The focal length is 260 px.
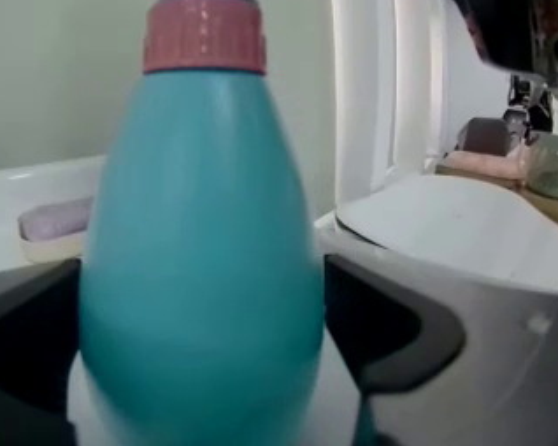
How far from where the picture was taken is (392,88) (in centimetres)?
94.9

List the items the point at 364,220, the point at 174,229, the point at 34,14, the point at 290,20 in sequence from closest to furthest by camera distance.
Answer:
the point at 174,229, the point at 34,14, the point at 290,20, the point at 364,220

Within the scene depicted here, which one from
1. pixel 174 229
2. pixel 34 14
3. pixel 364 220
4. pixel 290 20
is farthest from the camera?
pixel 364 220

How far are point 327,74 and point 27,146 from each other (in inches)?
34.21

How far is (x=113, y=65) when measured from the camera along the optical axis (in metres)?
0.31

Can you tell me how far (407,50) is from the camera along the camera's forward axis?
149.8 centimetres

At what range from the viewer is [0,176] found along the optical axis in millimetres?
199

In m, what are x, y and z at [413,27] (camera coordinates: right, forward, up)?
(0.982, 1.429, 1.188)

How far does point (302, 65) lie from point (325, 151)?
0.32 metres

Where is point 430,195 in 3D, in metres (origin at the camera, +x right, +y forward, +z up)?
(0.553, 0.965, 0.071)

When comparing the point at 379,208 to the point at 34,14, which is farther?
the point at 379,208

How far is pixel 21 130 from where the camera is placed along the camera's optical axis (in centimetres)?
24.2

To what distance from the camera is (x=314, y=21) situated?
69.0 cm

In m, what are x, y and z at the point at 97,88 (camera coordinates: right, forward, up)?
(-0.277, 0.305, 0.195)

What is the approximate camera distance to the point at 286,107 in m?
0.69

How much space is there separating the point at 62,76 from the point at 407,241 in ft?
2.61

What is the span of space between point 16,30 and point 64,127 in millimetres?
164

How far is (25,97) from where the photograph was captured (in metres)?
0.23

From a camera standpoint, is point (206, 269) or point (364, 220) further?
point (364, 220)

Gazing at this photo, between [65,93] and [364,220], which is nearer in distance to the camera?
[65,93]

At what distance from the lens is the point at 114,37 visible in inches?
11.44

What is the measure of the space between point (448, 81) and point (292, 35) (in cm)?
230.6

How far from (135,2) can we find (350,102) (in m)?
0.78
